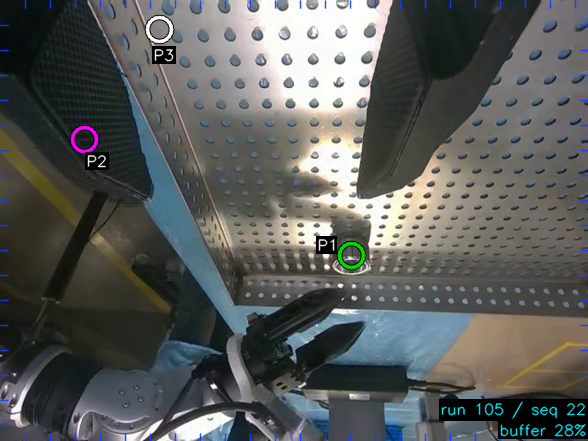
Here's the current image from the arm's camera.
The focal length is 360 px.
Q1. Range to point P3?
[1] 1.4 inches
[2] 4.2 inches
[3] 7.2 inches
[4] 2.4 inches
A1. [3]

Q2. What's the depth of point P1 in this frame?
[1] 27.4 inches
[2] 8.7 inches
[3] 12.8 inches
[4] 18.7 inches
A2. [3]

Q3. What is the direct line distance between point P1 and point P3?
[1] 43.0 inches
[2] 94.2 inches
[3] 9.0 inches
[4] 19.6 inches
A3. [3]

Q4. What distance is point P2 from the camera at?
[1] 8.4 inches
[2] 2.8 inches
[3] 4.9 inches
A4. [2]

